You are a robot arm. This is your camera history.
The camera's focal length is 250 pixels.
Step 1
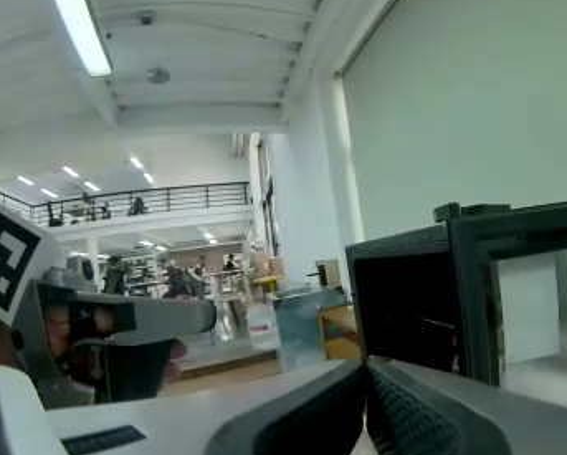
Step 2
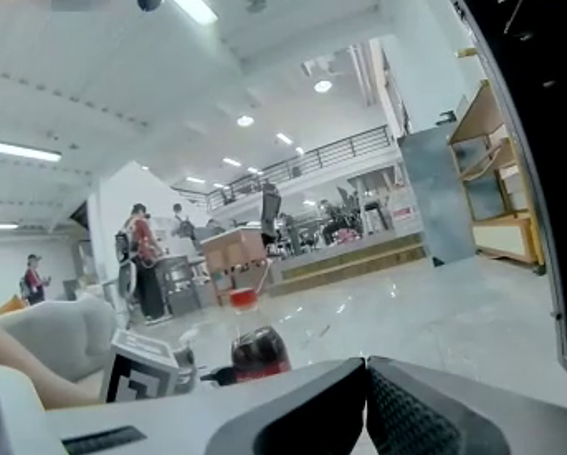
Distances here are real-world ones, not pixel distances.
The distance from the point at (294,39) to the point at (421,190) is 2.79 m.
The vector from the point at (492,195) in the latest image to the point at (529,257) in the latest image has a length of 0.72 m.
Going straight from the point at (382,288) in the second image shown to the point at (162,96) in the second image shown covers 3.81 m.
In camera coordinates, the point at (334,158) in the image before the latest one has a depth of 1.94 m.
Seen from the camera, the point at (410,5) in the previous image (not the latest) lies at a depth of 1.08 m.
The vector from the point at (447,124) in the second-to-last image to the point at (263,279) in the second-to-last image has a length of 3.41 m.
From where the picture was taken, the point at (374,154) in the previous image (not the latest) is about 1.62 m away.
